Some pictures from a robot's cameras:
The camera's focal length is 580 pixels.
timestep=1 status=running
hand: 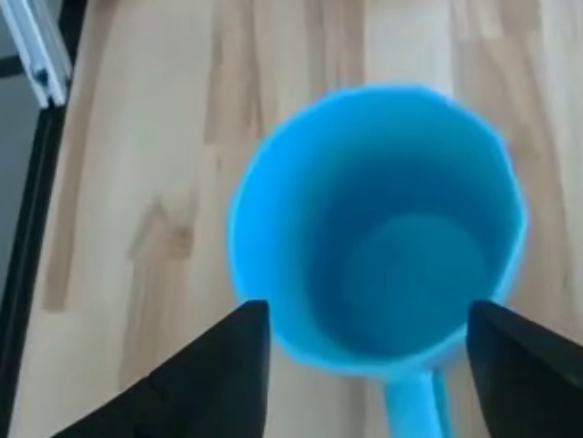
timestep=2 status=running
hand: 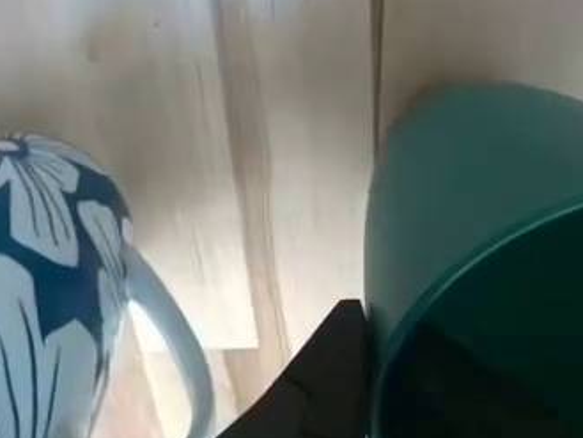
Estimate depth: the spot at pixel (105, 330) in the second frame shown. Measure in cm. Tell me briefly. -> It's roughly 13.8 cm from the lens.
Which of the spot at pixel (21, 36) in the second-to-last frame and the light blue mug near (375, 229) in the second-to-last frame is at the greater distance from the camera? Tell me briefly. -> The spot at pixel (21, 36) in the second-to-last frame.
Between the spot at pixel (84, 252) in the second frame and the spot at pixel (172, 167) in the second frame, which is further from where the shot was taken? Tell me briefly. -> The spot at pixel (172, 167) in the second frame is the farther one.
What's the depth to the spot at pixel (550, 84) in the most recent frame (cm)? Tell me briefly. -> 16.4 cm, roughly.
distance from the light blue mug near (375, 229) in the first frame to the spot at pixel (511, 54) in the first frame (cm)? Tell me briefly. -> My estimate is 11.1 cm.
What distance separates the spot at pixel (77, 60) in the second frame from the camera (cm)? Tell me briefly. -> The spot at pixel (77, 60) in the second frame sits about 16.8 cm away.
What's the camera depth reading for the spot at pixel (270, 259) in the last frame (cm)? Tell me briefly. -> Maybe 19.5 cm.
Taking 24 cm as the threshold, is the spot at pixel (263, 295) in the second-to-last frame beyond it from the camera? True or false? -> False.
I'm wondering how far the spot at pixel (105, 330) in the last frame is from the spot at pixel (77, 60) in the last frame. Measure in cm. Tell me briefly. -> ~7.9 cm
